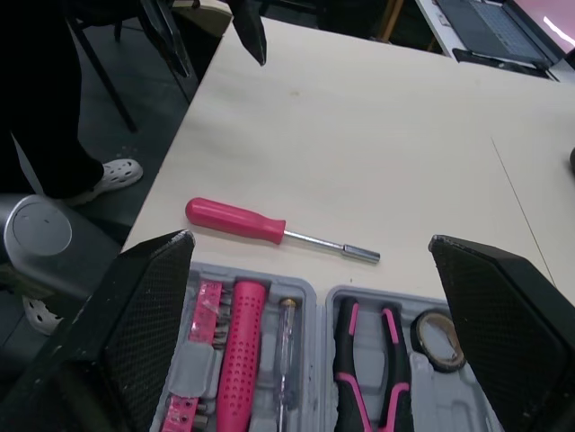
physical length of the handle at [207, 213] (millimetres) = 83
